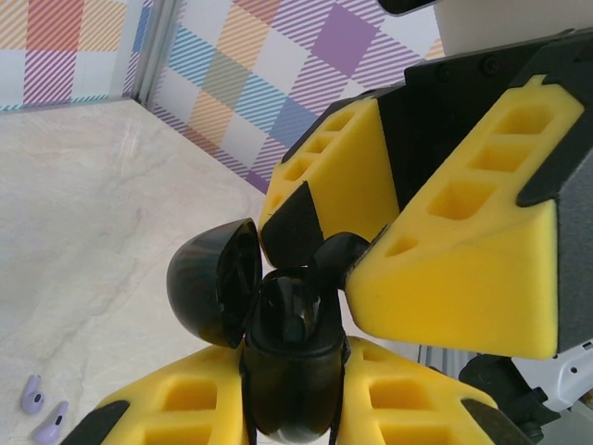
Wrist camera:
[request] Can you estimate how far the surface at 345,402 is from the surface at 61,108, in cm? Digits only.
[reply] 71
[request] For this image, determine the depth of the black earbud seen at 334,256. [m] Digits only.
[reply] 0.08
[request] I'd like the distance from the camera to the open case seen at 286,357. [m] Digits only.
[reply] 0.06
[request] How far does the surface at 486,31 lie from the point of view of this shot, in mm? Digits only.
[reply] 130
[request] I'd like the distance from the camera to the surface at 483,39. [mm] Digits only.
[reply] 131
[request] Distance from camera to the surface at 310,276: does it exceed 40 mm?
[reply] Yes
